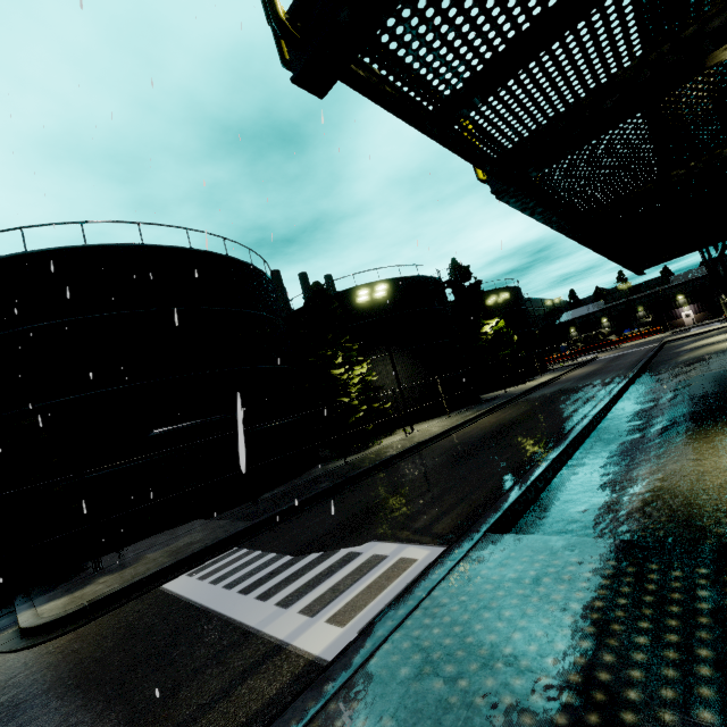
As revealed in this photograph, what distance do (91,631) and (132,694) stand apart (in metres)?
3.53

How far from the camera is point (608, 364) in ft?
115

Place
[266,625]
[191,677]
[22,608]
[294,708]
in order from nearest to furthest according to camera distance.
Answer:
1. [294,708]
2. [191,677]
3. [266,625]
4. [22,608]

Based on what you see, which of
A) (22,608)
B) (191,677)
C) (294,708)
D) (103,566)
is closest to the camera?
(294,708)

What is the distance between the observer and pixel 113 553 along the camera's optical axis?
12.6 meters

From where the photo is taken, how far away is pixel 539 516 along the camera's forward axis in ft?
23.6

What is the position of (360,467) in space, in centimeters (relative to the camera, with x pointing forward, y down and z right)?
(1773, 507, -14)

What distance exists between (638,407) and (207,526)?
16677 millimetres

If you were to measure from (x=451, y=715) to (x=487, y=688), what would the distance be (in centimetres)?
38

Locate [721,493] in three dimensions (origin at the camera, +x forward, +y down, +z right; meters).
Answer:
(5.57, 1.99, 5.50)

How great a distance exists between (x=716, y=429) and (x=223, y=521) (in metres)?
14.2

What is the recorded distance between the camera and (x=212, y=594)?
7395 millimetres

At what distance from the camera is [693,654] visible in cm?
288

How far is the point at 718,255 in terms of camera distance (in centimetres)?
1888

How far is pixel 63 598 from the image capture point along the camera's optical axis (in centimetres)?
914

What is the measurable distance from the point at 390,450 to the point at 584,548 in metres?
15.4

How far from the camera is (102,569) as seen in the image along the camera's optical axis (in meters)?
10.8

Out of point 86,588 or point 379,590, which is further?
point 86,588

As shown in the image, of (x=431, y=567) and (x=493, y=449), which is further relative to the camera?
(x=493, y=449)

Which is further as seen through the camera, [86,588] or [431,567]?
[86,588]

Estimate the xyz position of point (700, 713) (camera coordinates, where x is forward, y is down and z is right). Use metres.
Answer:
(2.45, 2.36, 2.27)

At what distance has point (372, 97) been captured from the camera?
2.77 metres

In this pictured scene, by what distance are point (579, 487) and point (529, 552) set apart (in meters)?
3.83
